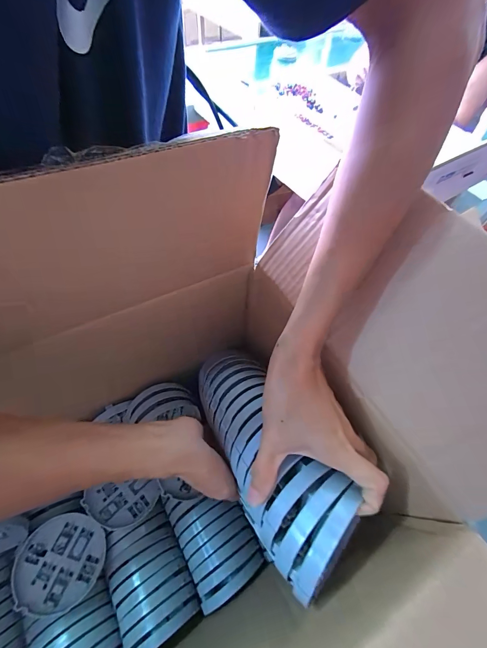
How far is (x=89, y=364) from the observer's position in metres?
0.334

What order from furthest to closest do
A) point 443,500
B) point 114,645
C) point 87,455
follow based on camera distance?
point 114,645, point 87,455, point 443,500

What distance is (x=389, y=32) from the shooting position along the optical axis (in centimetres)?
16.5

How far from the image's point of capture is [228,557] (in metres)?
0.403

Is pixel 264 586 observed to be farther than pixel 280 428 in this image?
Yes

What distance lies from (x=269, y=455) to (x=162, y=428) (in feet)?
0.376

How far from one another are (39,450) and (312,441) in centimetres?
21.2

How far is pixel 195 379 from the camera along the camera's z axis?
464 mm

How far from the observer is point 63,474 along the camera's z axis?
0.720 ft

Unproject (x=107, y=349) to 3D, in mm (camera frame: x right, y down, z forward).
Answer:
(-165, 31, 339)

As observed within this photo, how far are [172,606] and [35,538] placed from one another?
208mm

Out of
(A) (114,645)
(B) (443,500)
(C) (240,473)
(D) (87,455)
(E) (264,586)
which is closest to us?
(B) (443,500)

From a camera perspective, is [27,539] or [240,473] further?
[27,539]

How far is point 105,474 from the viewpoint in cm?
23.7

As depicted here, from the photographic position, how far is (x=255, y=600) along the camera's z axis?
0.446 metres

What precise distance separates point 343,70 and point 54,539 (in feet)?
5.664

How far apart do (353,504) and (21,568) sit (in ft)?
1.428

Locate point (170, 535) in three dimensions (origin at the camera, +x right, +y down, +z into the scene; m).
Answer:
(-0.113, 0.327, 0.431)

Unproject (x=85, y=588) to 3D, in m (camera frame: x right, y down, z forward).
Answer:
(-0.211, 0.355, 0.374)

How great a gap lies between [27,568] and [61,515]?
61 millimetres

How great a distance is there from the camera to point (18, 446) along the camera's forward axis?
20.5 cm

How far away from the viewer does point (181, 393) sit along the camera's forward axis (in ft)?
1.444
